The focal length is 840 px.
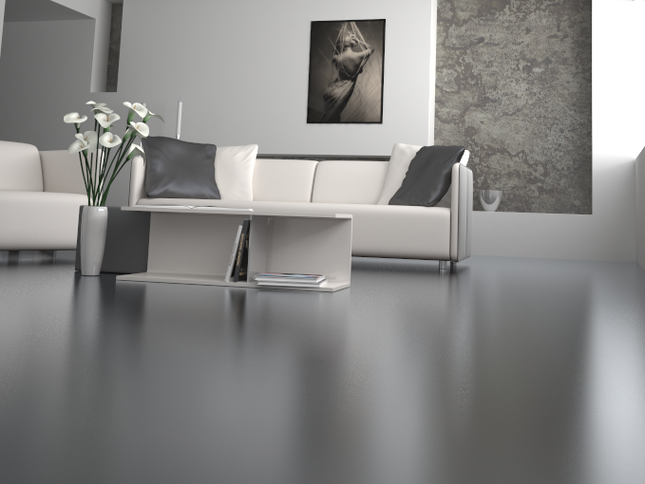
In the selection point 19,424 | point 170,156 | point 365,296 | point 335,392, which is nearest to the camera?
point 19,424

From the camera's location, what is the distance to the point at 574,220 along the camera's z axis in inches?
284

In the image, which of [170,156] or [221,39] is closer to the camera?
[170,156]

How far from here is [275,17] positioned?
801cm

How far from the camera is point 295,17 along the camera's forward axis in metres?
7.95

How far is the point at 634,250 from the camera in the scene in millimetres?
7068

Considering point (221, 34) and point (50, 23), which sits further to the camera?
point (50, 23)

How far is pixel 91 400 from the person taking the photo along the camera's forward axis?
1.43m

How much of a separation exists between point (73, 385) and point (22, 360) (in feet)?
0.94

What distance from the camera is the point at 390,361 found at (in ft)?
6.16

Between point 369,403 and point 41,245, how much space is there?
378 centimetres

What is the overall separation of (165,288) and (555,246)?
4693mm

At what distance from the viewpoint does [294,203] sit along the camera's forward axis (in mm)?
5440

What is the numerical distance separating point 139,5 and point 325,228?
561cm

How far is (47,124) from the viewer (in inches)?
347

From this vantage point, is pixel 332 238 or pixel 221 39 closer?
pixel 332 238

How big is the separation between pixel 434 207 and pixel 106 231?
207 centimetres

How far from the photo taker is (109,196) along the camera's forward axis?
859 centimetres

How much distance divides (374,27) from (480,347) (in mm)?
6046

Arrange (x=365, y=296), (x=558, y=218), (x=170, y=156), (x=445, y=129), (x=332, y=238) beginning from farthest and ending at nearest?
(x=445, y=129) → (x=558, y=218) → (x=170, y=156) → (x=332, y=238) → (x=365, y=296)

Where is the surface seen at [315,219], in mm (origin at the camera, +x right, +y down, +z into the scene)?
(-29, -101, 3772)

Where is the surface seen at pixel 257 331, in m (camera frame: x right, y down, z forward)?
(-0.17, 0.23, 2.27)

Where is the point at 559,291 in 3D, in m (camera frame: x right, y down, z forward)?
(1.08, 0.22, 3.83)
